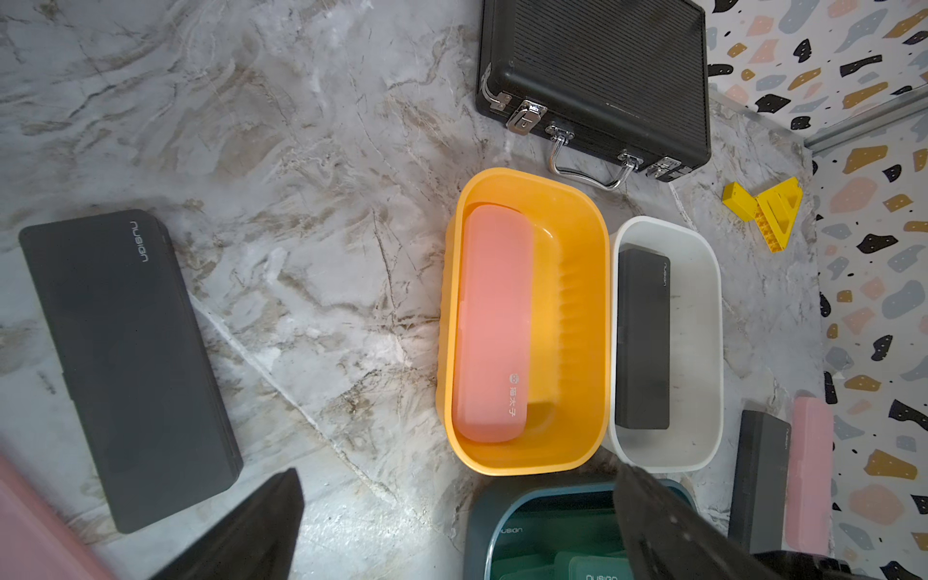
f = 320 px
To bring the black case near column 607, row 61 over to the pink case near column 498, row 244, does the robot need to move it down or up in the image?
Answer:
down
which way should the gripper go, right or left, to give the pink case near column 498, row 244 more room?
Answer:
left
Is the black case near column 607, row 61 farther right than the robot hand? (Y/N)
Answer:
Y
If the gripper moves 6 inches forward, will its fingertips overshoot the pink case near column 498, row 244? (Y/N)
Answer:
N
